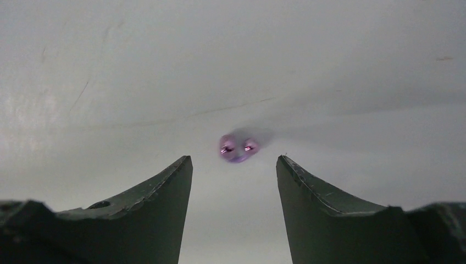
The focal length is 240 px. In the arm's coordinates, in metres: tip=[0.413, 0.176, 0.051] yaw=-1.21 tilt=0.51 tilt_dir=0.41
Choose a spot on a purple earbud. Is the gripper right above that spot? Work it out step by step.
Purple earbud: at (230, 154)
Going straight down, the gripper lands at: (235, 138)
Gap right in the image: about -0.004 m
Gap up in the image: about -0.013 m
Image right, in the arm's axes = (cos(yaw), sin(yaw)) = (cos(-1.21), sin(-1.21)) = (0.353, -0.936)
Image up, in the arm's axes = (-sin(yaw), cos(yaw)) = (0.936, 0.353)
Move = gap right * image right + gap up * image up = -0.004 * (0.353, -0.936) + (-0.013) * (0.936, 0.353) = (-0.014, -0.001) m
Goal = tip + move = (0.413, 0.176) + (-0.014, -0.001) = (0.399, 0.175) m
Length of the move = sqrt((-0.014)^2 + (-0.001)^2) = 0.014 m
Lined up (within 0.02 m)? 0.014 < 0.02, so yes
